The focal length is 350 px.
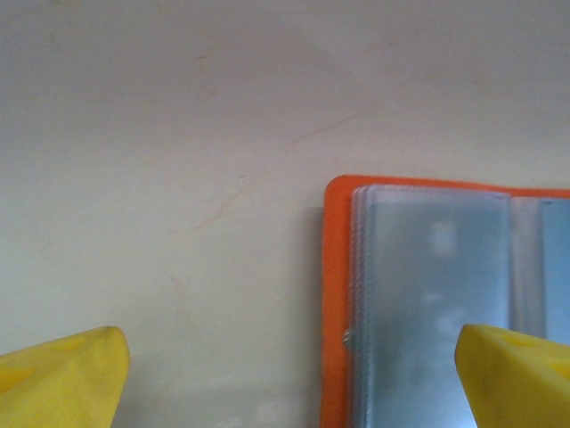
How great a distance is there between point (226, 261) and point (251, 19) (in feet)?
0.291

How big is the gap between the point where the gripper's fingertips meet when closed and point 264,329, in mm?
30

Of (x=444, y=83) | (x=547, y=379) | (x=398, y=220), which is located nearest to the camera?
(x=547, y=379)

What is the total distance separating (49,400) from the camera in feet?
0.217

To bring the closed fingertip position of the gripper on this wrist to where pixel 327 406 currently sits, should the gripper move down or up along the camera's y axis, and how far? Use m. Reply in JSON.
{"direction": "down", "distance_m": 0.027}

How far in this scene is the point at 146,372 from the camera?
0.379 feet

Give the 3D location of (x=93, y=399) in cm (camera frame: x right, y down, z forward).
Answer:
(-4.4, 4.3, 8.0)

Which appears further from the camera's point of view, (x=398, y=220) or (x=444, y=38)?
(x=444, y=38)

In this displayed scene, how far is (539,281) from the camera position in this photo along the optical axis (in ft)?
0.406

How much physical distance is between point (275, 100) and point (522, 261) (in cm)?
10.6

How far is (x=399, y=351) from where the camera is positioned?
10.8 cm

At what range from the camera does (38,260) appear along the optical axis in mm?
113

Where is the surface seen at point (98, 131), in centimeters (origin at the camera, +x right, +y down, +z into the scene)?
(-6.4, -2.8, 11.8)

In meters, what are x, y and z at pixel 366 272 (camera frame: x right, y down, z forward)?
(0.025, 0.018, 0.109)

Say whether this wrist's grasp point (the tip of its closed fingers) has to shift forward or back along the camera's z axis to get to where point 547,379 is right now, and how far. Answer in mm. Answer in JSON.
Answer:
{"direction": "back", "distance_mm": 31}

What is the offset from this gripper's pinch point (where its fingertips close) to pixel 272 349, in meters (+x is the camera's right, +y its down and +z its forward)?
(-0.006, 0.012, 0.028)

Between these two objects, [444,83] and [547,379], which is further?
[444,83]

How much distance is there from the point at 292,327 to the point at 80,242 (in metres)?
0.077

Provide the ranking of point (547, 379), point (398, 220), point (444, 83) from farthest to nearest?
point (444, 83) > point (398, 220) > point (547, 379)

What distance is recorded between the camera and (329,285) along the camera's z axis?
0.114 m

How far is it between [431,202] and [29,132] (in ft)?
0.441

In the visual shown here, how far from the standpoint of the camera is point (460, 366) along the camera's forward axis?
92mm

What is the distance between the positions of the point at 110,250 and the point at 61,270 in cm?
1.7

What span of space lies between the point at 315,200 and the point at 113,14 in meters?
0.097

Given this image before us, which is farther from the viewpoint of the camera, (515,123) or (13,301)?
(515,123)

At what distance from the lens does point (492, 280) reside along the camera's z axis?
0.382 ft

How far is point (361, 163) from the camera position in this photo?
0.425 ft
